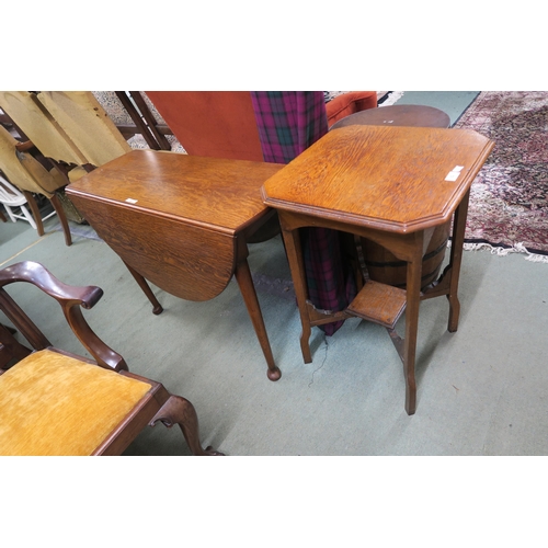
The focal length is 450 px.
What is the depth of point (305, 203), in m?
1.328
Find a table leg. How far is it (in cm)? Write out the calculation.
Position in the image: (456, 261)
Edges: (451, 332), (468, 191)
Size in pixels = sqrt((468 - 451)**2 + (332 - 191)**2) = 142 px
Physical size ~ 54.1 cm
Depth = focal length * physical size / size in pixels = 450 * 54.1 / 142 = 171.4 cm
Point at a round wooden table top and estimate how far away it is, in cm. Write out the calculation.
Position in the image: (397, 116)
Edges: (333, 124), (448, 116)
Size in pixels = sqrt((448 - 333)**2 + (124 - 116)**2) = 115 px
Physical size ~ 55.1 cm
Depth = focal length * physical size / size in pixels = 450 * 55.1 / 115 = 215.6 cm
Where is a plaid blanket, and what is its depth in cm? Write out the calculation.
Position in the image: (282, 146)
Edges: (280, 91), (339, 326)
Size in pixels = sqrt((339 - 280)**2 + (326 - 91)**2) = 242 px
Physical size ~ 97.4 cm
Depth = focal length * physical size / size in pixels = 450 * 97.4 / 242 = 181.1 cm
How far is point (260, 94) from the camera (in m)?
1.686
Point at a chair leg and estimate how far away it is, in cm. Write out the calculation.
Position in the image: (184, 422)
Edges: (166, 402), (215, 455)
Size in pixels = sqrt((215 - 166)**2 + (455 - 402)**2) = 72 px
Physical size ~ 24.4 cm
Depth = focal length * physical size / size in pixels = 450 * 24.4 / 72 = 152.5 cm
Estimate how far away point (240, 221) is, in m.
1.453
